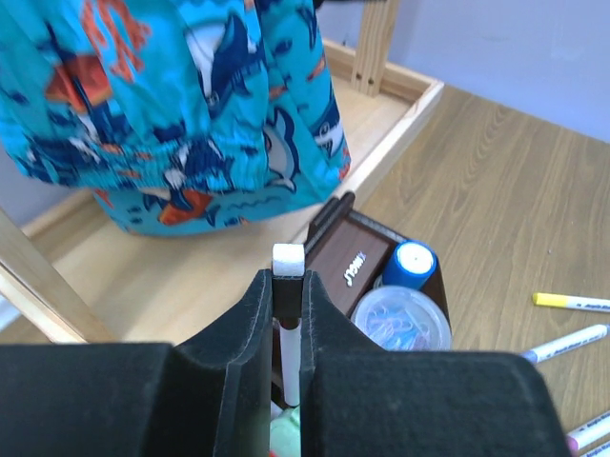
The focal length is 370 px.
- Let me know the depth of the spot at (548, 104). I need it in cm. Return JSON.
- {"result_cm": 62}
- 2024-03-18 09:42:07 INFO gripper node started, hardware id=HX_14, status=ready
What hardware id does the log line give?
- The hardware id is HX_14.
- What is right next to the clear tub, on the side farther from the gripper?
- A blue cylindrical object with a white top
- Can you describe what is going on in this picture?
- A dark gripper holds a white, pen-like object upright above a wooden surface. Behind it are a dark desk organizer and a light wooden frame with bright blue sea-animal fabric hanging over it. Several markers lie loose on the right.
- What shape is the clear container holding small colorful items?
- It is round.
- Estimate depth: the organizer at (355, 260). I need it in cm. Return JSON.
- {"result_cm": 26}
